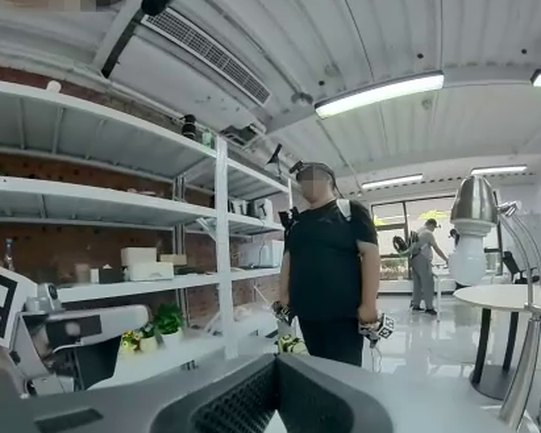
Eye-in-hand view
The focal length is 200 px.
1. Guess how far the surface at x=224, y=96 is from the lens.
About 1.69 meters from the camera.
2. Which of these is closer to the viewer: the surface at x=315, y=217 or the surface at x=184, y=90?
The surface at x=315, y=217 is closer to the camera.
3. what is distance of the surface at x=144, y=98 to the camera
The surface at x=144, y=98 sits about 1.45 meters away.
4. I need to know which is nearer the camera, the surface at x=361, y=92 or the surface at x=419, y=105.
Looks like the surface at x=361, y=92.
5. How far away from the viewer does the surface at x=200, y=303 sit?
It's roughly 1.76 meters from the lens.
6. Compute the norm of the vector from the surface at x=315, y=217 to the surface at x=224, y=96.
About 1.40 meters, straight-line.
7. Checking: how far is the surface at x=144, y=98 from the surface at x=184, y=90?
That's roughly 0.34 meters.
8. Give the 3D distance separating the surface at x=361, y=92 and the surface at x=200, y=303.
I'd say 2.43 meters.
